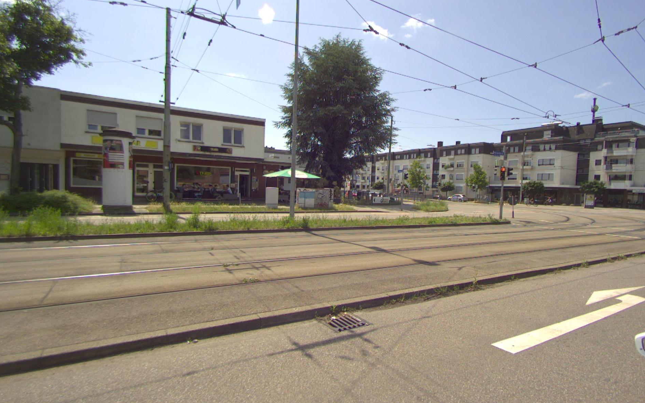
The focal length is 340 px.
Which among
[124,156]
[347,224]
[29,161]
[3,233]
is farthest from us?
[29,161]

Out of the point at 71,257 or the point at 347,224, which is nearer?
the point at 71,257

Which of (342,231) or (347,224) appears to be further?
(347,224)

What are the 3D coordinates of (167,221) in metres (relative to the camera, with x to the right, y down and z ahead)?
(-4.66, 0.56, 10.19)

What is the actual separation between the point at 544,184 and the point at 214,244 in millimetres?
72171

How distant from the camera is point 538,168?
66.7 meters

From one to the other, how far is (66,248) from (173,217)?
12.4 ft

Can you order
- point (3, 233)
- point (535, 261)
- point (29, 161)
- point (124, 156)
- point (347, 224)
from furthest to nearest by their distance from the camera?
point (29, 161)
point (124, 156)
point (347, 224)
point (3, 233)
point (535, 261)

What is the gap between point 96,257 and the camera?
6317 millimetres

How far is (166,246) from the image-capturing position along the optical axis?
7753 millimetres

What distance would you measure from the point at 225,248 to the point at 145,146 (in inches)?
814

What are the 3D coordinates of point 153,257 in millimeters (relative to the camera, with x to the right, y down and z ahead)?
(-3247, 1038, 6517)

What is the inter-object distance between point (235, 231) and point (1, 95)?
13.8 metres

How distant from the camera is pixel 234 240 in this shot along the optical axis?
8.70 meters

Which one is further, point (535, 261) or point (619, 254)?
point (619, 254)

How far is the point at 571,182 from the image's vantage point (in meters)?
63.4

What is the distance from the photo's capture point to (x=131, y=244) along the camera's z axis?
7.68 metres

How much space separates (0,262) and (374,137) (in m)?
37.2

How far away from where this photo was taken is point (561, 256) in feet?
26.0

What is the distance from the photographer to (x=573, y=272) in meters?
6.89

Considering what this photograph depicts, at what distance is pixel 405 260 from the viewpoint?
278 inches

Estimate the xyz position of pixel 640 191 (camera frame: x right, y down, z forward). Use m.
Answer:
(56.27, -1.64, 59.41)

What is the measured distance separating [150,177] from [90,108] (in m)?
6.32
